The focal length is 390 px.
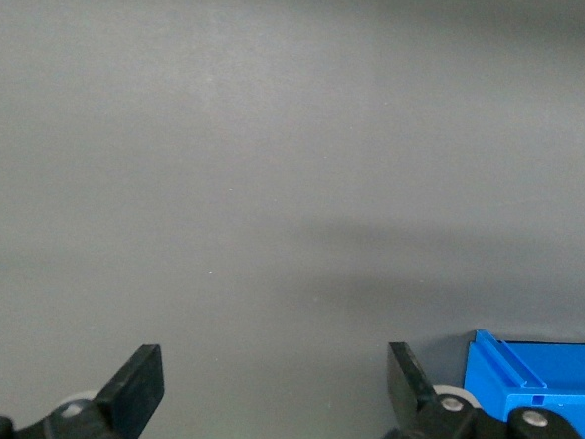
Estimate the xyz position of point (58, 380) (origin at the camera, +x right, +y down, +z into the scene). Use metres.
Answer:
(-0.370, 0.255, 0.609)

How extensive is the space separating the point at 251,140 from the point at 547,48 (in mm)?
398

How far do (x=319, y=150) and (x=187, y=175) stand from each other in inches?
7.26

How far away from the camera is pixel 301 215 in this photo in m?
0.54

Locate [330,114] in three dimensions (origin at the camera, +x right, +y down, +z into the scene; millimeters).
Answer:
(51, -138, 510)

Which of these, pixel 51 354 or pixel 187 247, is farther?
pixel 51 354

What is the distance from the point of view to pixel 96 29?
0.50 m

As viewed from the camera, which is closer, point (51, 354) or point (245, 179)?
point (245, 179)

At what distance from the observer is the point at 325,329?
577 mm

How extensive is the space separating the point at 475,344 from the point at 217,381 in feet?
1.30

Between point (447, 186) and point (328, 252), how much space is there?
0.19 metres

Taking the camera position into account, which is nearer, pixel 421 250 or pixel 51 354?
pixel 421 250

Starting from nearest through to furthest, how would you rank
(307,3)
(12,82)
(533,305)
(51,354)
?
(307,3)
(12,82)
(533,305)
(51,354)

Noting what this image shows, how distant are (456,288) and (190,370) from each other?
0.42 meters

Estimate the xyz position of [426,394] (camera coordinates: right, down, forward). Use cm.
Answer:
(4.0, 5.2, 11.3)

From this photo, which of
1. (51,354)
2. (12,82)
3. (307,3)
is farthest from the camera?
(51,354)

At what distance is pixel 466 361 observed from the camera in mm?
580

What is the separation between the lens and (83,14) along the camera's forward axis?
49.3 cm

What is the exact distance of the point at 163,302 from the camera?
0.57 metres

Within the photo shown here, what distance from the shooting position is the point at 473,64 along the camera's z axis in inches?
19.26

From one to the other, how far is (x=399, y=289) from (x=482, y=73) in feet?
1.02

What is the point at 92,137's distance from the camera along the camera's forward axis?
52.6 cm

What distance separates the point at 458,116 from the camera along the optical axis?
0.50m
